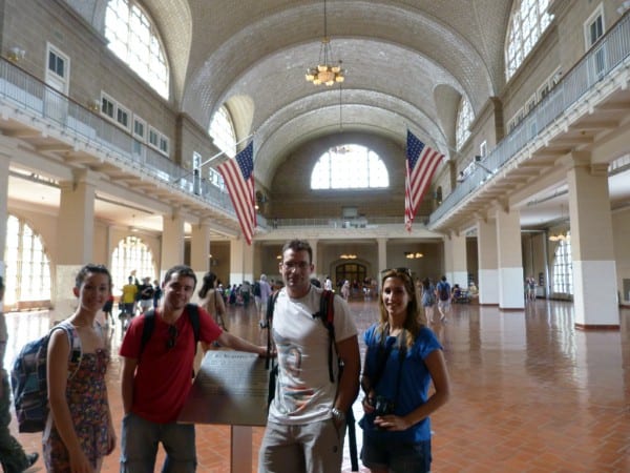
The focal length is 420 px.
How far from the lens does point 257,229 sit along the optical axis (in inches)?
1106

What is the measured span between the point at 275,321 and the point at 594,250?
11.7 m

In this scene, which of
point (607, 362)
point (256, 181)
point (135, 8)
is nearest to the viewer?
point (607, 362)

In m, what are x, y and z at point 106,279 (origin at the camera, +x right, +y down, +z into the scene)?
(-1.09, 0.22, 2.18)

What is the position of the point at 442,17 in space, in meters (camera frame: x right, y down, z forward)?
(5.82, -9.99, 19.03)

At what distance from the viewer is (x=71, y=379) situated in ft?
6.65

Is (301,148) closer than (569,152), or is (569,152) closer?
(569,152)

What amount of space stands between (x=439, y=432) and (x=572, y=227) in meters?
9.74

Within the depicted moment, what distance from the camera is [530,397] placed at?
17.0 ft

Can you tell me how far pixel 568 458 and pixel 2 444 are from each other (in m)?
4.36

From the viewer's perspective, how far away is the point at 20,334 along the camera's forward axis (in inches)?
416

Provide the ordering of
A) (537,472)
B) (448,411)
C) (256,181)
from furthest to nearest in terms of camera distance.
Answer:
1. (256,181)
2. (448,411)
3. (537,472)

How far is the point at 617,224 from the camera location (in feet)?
68.8

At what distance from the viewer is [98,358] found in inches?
83.5

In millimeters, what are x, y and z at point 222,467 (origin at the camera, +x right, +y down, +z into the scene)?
(-772, 1914, 3463)

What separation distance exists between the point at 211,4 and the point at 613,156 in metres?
16.8

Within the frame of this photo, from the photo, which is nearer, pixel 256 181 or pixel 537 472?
pixel 537 472

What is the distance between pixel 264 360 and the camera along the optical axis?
99.7 inches

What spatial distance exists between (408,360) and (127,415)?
1.53 m

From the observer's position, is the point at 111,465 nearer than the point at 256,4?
Yes

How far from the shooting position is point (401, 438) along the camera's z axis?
2002 mm

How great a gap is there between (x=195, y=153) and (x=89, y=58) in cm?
863

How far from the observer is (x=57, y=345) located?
193cm
